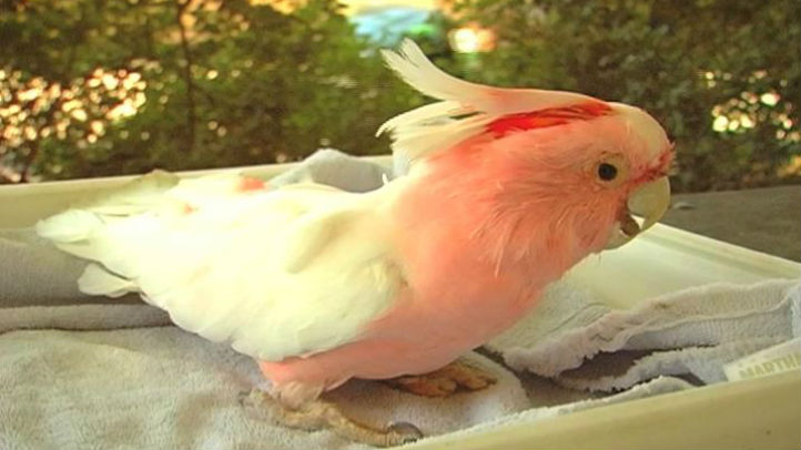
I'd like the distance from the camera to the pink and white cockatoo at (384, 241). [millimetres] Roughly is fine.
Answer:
738 mm
